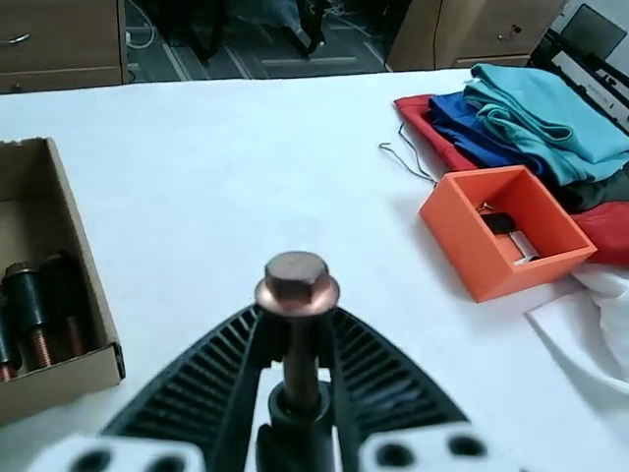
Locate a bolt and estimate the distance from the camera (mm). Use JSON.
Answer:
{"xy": [298, 281], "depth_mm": 118}

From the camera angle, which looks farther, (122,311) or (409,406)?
(122,311)

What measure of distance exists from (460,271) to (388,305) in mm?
84

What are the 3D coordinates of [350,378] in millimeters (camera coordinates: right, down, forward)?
(8, 30, 94)

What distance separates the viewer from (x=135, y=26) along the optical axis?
179.4cm

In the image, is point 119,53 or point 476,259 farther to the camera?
point 119,53

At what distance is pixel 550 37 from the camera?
2474mm

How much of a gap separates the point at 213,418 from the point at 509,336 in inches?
12.83

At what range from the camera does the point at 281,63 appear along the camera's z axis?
1914mm

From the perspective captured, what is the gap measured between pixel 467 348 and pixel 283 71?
5.714 feet

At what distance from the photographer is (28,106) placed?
0.379 m

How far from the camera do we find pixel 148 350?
0.275 metres

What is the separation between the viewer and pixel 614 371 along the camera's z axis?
36.1 centimetres

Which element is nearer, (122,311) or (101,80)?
(122,311)

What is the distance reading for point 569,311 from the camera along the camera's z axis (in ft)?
1.281

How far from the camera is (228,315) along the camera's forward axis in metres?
0.303

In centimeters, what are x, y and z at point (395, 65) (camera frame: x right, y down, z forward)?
(40.0, -84.2, 220.6)

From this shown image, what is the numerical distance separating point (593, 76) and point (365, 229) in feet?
8.277
